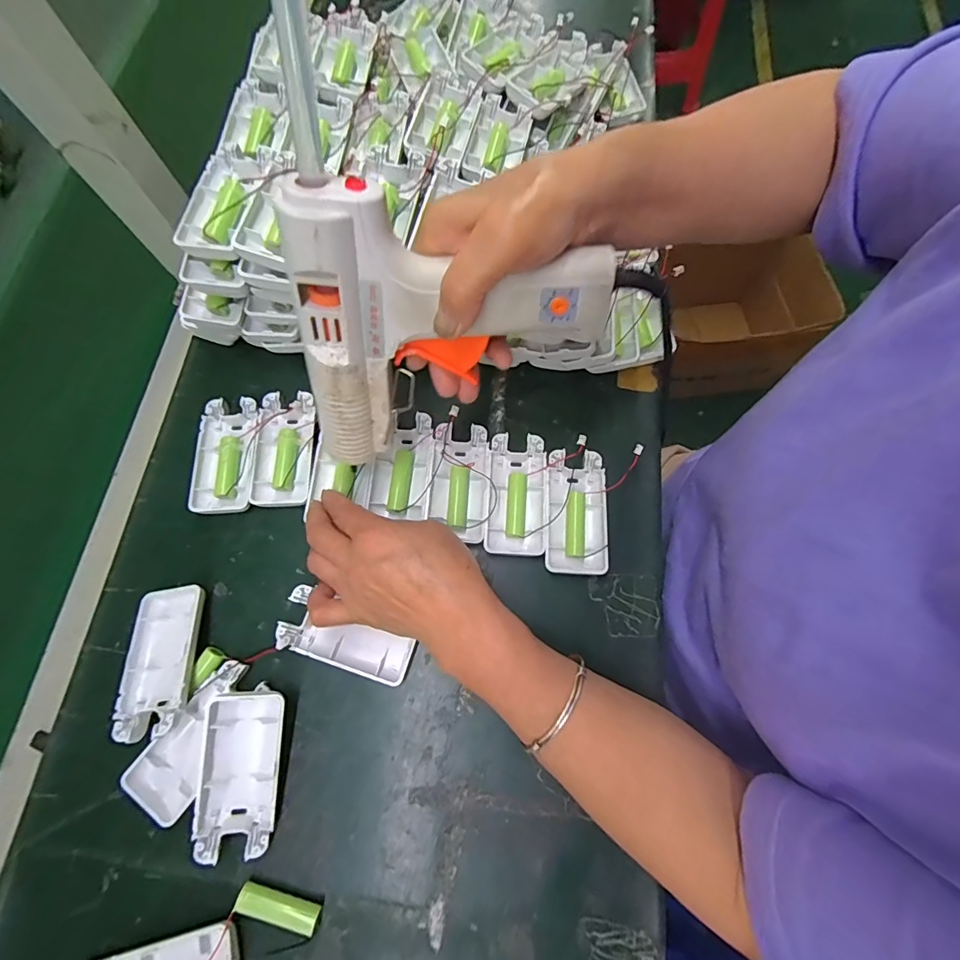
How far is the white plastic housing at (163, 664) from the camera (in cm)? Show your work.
Opposite edges: (173, 588), (136, 744)
Real size ≈ 10.9 cm
Size in pixels = √((173 - 136)² + (744 - 588)²) = 160 px
Focal length ≈ 470 px
Depth = focal length × real size / size in pixels = 470 × 10.9 / 160 = 32.0 cm
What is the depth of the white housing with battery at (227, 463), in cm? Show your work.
Opposite edges: (242, 397), (226, 514)
Real size ≈ 9.2 cm
Size in pixels = √((242 - 226)² + (514 - 397)²) = 118 px
Depth = focal length × real size / size in pixels = 470 × 9.2 / 118 = 36.6 cm
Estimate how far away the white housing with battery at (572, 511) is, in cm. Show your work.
Opposite edges: (586, 448), (586, 575)
Real size ≈ 9.6 cm
Size in pixels = 575 - 448 = 127 px
Depth = focal length × real size / size in pixels = 470 × 9.6 / 127 = 35.5 cm
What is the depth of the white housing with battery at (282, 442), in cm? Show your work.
Opposite edges: (298, 391), (285, 507)
Real size ≈ 9.3 cm
Size in pixels = √((298 - 285)² + (507 - 391)²) = 117 px
Depth = focal length × real size / size in pixels = 470 × 9.3 / 117 = 37.4 cm
